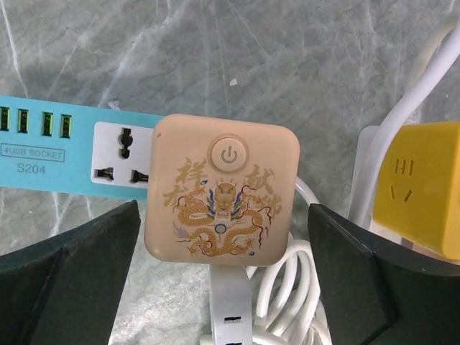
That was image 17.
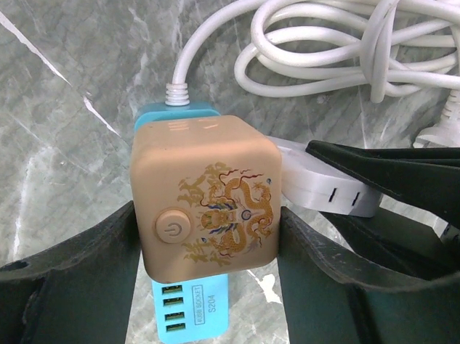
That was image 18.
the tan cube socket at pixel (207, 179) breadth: 2.1 inches
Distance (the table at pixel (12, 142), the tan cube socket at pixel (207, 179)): 5.4 inches
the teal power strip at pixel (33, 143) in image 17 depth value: 6.5 inches
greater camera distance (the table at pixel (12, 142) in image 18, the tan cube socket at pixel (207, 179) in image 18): the table
